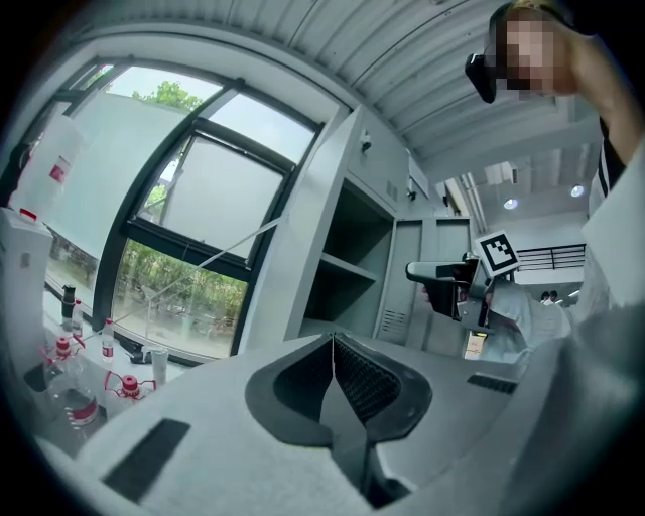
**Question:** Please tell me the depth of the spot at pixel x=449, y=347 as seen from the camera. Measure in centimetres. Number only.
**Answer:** 28.7

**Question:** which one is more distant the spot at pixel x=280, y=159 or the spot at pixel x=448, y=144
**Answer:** spot at pixel x=448, y=144

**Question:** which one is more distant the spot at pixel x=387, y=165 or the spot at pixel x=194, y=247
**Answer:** spot at pixel x=194, y=247

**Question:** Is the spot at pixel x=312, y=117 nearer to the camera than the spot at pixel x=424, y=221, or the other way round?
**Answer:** spot at pixel x=424, y=221

